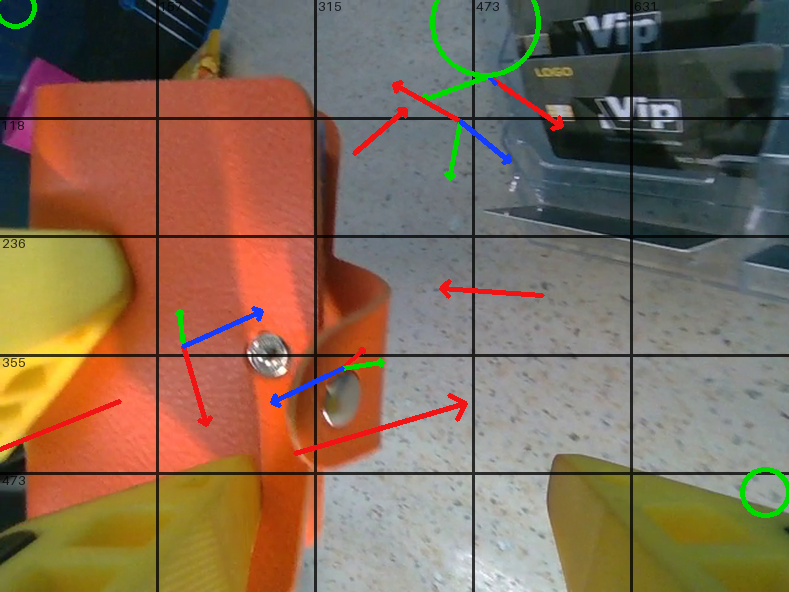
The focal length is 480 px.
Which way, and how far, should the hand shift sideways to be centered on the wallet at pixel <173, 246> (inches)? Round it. left by 2
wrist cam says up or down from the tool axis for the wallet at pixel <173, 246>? up
